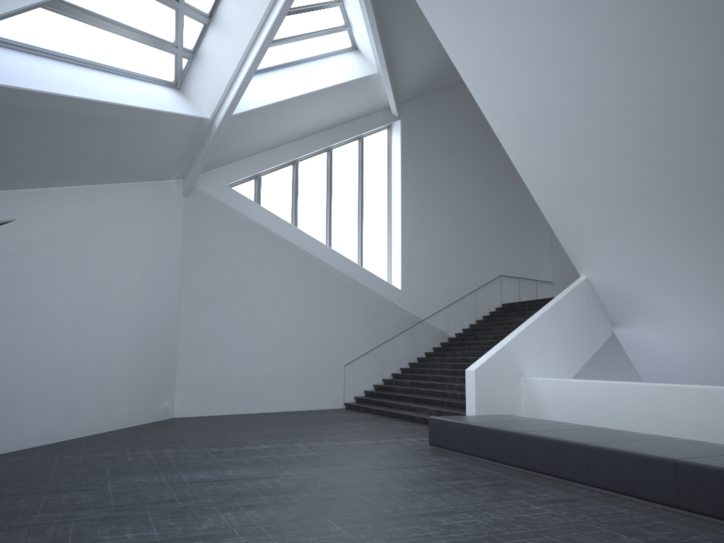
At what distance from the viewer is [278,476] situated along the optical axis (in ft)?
25.9

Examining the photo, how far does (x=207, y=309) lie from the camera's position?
16220 millimetres

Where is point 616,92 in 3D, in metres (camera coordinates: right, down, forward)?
(4.31, -3.02, 10.60)

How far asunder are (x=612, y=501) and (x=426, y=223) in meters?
15.8

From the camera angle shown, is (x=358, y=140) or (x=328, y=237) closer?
(x=328, y=237)

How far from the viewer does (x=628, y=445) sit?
22.2 ft

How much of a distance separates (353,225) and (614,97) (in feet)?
35.5

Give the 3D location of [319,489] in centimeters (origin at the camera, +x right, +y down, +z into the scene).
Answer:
(-48, 247, 711)

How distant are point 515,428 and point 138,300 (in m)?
8.95

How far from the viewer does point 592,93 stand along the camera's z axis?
36.2 ft

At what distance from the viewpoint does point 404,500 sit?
660cm

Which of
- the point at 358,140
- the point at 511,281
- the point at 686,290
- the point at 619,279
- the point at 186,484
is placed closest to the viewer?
the point at 186,484

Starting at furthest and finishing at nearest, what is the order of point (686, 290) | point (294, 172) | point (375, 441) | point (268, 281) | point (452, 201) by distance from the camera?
point (452, 201) > point (294, 172) > point (268, 281) > point (686, 290) > point (375, 441)

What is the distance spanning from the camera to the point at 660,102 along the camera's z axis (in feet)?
33.1

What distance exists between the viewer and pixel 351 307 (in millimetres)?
19216

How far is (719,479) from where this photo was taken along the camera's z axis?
5.37m

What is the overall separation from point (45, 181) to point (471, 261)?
15.5 m

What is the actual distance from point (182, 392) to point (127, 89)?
7.45 metres

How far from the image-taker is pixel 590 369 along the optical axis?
78.3ft

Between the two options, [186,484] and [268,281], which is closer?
[186,484]

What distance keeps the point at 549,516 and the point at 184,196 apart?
12711 mm

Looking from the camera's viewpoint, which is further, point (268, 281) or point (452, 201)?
point (452, 201)

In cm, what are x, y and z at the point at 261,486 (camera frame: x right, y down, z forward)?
(-117, 249, 728)
